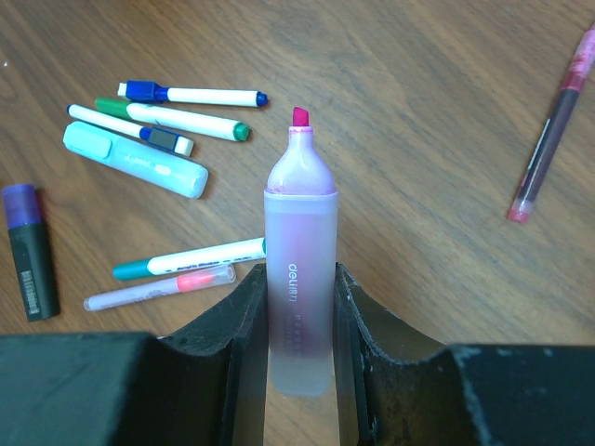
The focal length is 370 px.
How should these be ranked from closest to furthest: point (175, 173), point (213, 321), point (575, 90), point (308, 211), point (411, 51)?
point (213, 321) → point (308, 211) → point (575, 90) → point (411, 51) → point (175, 173)

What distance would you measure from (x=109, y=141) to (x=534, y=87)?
275 mm

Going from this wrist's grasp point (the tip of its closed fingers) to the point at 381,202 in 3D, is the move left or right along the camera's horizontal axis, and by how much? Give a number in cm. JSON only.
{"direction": "right", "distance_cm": 4.9}

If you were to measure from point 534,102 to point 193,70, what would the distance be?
0.222m

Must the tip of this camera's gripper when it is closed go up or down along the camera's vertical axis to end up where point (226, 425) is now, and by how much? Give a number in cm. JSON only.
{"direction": "down", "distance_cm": 1.8}

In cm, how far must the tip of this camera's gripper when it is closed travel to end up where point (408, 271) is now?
9.7

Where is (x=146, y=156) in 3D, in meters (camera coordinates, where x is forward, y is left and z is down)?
(0.251, 0.110, -0.050)

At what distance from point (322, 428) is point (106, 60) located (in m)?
0.309

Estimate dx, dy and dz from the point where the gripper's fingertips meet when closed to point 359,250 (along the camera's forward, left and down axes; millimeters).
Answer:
(79, -35, -4)

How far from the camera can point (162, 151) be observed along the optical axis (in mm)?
255

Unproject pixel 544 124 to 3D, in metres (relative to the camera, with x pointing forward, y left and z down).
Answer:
(0.206, -0.136, -0.060)

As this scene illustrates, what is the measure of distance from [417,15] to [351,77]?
5.4 cm

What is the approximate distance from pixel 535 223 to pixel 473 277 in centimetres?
4.6

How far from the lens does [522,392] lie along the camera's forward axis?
3.1 cm

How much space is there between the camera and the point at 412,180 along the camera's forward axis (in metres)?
0.223

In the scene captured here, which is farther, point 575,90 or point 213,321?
point 575,90

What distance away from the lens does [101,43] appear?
0.281m

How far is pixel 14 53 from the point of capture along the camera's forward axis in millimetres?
302

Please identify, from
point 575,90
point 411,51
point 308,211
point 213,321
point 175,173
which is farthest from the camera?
point 175,173

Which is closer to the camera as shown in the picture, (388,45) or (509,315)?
(509,315)

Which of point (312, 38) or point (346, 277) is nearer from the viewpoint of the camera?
point (346, 277)

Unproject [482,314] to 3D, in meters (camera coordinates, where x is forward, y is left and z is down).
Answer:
(0.211, -0.103, 0.050)

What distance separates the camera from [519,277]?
8.14 inches

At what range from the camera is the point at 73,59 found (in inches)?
11.31

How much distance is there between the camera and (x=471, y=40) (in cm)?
21.7

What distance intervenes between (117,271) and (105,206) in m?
0.054

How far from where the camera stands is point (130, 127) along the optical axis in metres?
0.261
